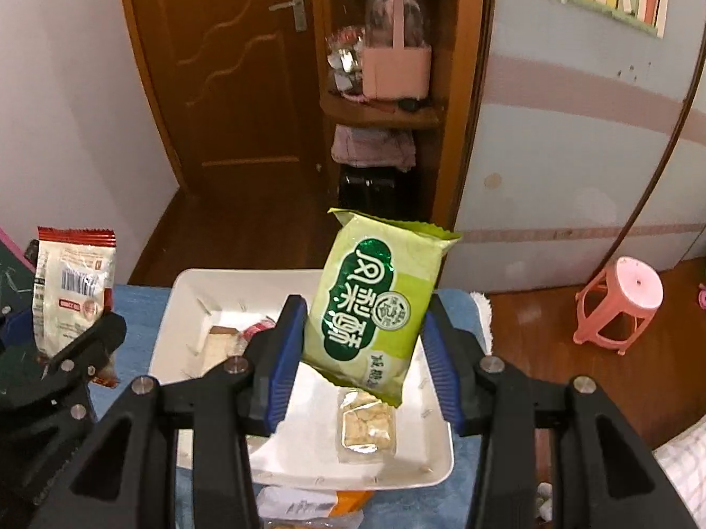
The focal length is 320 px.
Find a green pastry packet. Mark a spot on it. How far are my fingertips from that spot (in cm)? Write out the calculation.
Where the fingertips would meet: pixel (364, 307), depth ≈ 12.9 cm
Green pastry packet: pixel (380, 273), depth ≈ 11.1 cm
Ahead = object depth - fingertip depth = 11.1 - 12.9 = -1.8 cm
Right of the fingertips ≈ 0.5 cm
Down from the fingertips ≈ -1.8 cm
Distance = √(ahead² + right² + down²) = √((-1.8)² + 0.5² + (-1.8)²) = 2.6 cm
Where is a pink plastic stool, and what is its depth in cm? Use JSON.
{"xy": [633, 289], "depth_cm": 81.7}
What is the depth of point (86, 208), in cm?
90.7
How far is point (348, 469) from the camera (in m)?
0.279
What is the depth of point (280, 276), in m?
0.380
